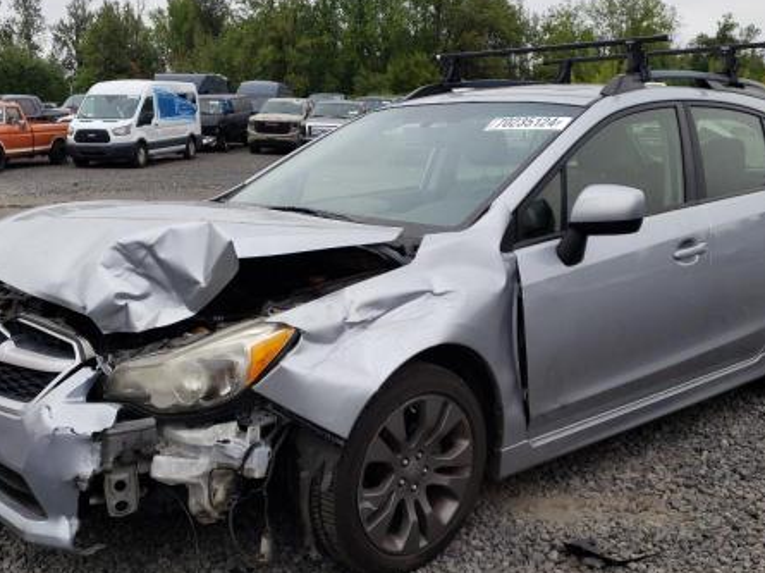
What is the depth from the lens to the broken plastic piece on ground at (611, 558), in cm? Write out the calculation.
Edge pixels: (561, 541), (656, 555)
True size across the view ~ 33.9 cm
Apparent size = sqrt((656 - 561)**2 + (555 - 541)**2) = 96 px
Focal length ~ 970 px
Distance from the camera = focal length * true size / apparent size = 970 * 33.9 / 96 = 342.5 cm
